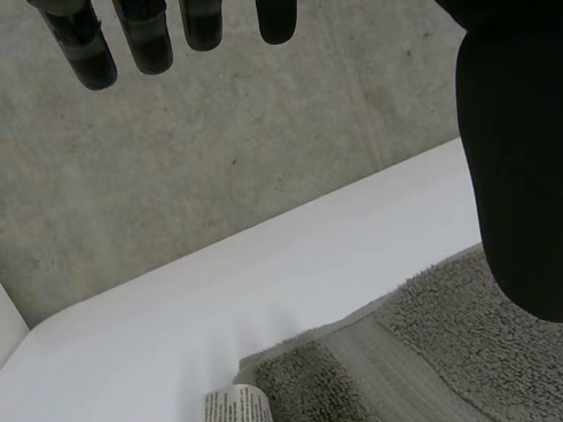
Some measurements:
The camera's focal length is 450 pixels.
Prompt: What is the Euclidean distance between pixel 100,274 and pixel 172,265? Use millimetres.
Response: 106 millimetres

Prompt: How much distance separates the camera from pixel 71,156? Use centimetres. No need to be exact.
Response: Its depth is about 61 centimetres.

